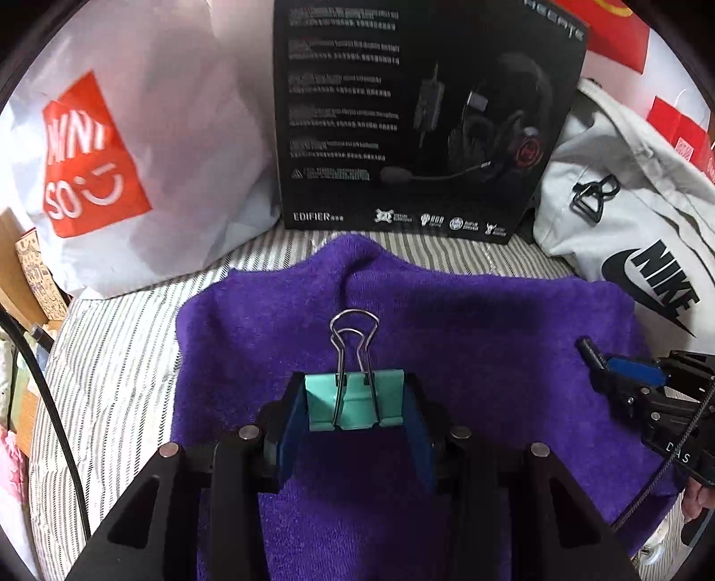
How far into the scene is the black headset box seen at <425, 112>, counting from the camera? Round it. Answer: 14 centimeters
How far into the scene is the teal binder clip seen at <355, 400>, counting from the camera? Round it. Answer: 11 centimeters
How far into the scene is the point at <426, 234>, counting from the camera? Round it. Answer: 23 centimeters
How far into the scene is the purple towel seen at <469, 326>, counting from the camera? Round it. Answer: 16 centimeters
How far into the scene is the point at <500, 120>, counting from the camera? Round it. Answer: 14 centimeters
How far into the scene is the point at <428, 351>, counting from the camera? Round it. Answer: 15 centimeters
